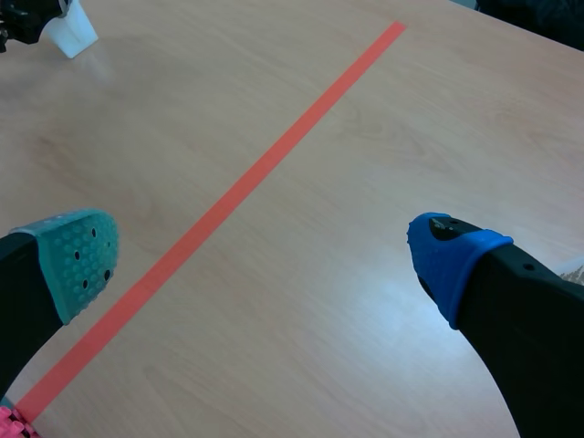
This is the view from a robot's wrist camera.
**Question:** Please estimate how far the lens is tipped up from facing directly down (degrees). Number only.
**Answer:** 27

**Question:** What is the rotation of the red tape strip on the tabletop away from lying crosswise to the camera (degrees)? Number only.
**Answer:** 53

